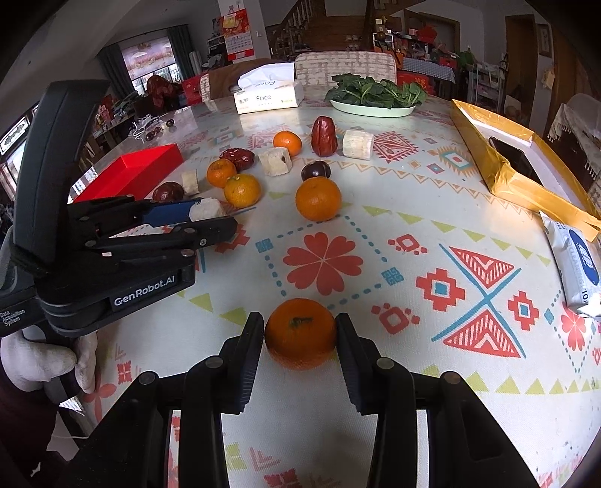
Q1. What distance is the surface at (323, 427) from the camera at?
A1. 9.5 cm.

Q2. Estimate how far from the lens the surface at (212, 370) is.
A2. 7.1 cm.

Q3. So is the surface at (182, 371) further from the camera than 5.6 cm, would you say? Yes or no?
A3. Yes.

